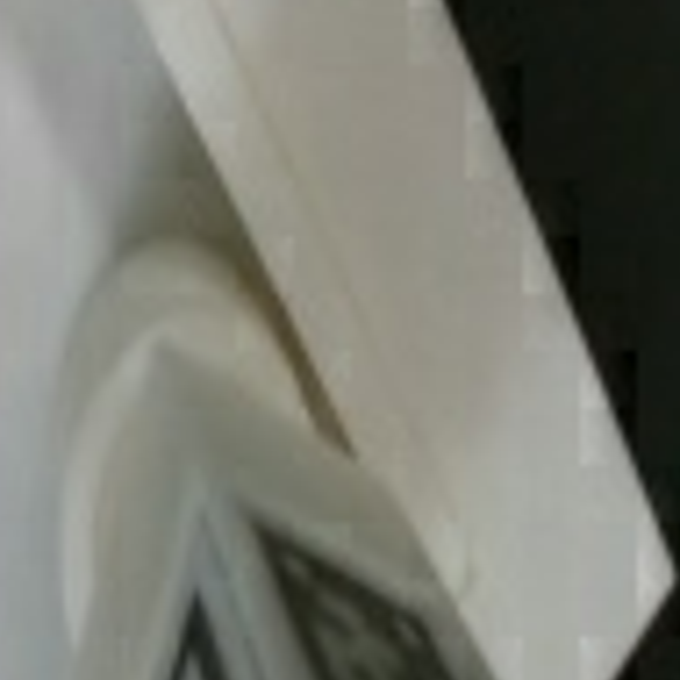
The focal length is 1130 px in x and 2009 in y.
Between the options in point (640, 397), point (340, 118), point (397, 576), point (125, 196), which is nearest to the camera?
point (397, 576)

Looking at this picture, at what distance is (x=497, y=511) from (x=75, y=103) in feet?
0.208

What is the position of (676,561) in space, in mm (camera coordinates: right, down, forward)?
(54, 20, 185)

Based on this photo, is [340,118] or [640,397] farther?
[640,397]

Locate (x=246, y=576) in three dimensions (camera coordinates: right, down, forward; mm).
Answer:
(-8, 11, 93)

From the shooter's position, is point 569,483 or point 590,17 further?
point 590,17

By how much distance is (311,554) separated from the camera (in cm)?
10.3

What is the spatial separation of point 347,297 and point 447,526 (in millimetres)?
22

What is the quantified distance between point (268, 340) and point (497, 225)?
2.9 cm

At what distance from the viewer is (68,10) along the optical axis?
14.9 cm

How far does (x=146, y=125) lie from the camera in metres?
0.154

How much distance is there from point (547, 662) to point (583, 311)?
0.122ft

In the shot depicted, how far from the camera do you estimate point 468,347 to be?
0.141 m

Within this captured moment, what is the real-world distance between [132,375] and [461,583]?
4.5 centimetres

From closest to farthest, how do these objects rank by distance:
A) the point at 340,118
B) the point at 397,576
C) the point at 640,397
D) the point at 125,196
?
the point at 397,576 → the point at 340,118 → the point at 125,196 → the point at 640,397

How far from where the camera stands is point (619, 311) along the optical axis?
177 millimetres

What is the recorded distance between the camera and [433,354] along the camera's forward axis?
0.140m

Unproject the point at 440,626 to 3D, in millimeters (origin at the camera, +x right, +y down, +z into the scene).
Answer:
(10, 16, 110)

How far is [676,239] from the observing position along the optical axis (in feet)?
0.582

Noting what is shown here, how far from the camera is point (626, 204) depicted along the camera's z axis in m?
0.174

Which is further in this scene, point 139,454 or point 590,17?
point 590,17

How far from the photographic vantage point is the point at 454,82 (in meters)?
0.136

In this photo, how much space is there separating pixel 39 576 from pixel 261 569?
0.074m
